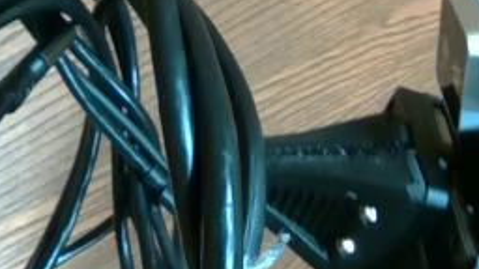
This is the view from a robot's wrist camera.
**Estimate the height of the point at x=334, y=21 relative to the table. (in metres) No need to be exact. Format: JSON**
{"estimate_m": 0.00}

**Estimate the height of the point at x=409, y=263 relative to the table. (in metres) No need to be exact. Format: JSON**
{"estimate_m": 0.29}

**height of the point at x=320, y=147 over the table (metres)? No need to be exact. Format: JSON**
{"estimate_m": 0.27}

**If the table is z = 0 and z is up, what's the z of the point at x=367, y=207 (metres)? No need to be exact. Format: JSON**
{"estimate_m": 0.28}

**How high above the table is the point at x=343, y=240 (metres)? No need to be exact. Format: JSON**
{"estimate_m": 0.27}

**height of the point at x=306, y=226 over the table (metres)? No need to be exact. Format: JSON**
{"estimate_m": 0.25}

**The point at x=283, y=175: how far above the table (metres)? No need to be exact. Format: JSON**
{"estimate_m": 0.26}

